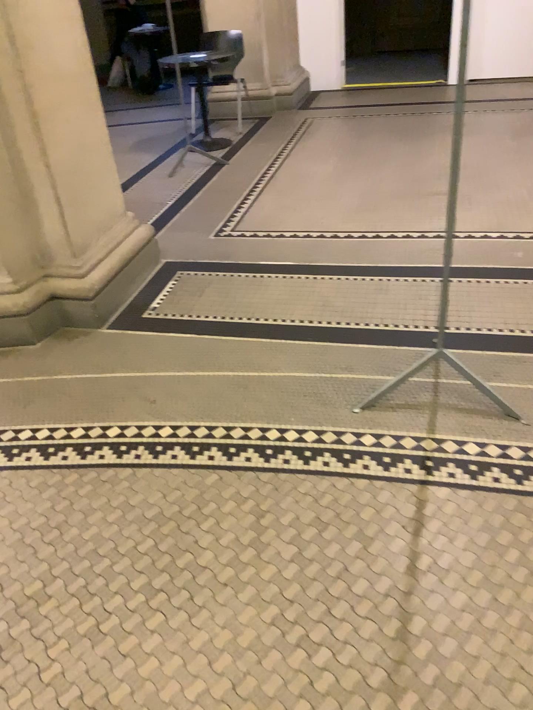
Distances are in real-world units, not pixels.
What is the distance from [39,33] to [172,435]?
1630 millimetres

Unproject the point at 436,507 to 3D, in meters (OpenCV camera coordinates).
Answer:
(0.47, 0.44, 1.63)

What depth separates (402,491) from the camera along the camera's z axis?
169cm

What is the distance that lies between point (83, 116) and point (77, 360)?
1056mm

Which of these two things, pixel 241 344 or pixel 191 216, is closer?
pixel 241 344

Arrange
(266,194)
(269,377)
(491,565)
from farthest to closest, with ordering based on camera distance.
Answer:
(266,194) → (269,377) → (491,565)

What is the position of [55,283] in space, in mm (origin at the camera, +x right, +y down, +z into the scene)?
(-909, -279, 2553)

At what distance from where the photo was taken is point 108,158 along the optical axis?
2.80m

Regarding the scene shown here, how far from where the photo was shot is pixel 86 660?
4.41 feet

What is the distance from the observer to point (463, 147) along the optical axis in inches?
180

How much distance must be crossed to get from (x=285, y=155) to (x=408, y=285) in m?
2.50

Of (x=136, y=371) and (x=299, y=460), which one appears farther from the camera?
(x=136, y=371)

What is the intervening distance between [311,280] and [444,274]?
63 centimetres

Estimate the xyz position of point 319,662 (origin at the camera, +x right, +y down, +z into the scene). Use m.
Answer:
(0.12, 0.69, 1.29)

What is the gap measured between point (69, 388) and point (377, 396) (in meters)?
1.17

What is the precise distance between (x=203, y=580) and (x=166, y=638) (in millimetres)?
169

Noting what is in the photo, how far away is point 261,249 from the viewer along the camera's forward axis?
324 cm

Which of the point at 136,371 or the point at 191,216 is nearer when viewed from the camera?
the point at 136,371

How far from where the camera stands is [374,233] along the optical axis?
3.27 metres

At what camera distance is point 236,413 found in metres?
2.05

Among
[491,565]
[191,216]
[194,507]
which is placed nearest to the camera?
[491,565]

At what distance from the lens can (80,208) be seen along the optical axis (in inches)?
102

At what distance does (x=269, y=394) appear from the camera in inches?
83.7
